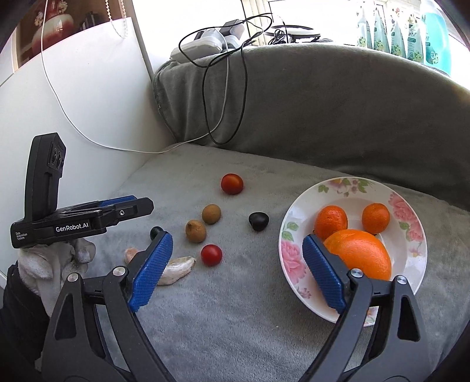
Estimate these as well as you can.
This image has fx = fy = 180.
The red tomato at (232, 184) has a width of 35 millimetres.
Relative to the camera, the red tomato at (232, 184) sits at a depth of 267 millimetres.
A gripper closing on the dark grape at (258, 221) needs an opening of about 23 millimetres.
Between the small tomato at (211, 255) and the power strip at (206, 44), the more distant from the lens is the power strip.
